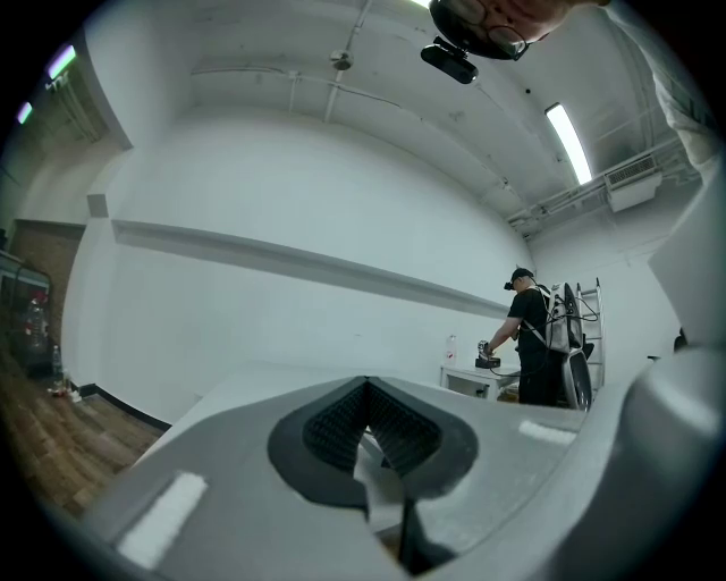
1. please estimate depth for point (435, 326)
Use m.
1.446 m
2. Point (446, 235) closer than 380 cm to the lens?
yes
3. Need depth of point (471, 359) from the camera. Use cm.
155.8 cm
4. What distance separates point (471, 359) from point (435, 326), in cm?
64.9 cm
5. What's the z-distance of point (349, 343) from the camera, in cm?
115.7 cm
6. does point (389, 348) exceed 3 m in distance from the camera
no
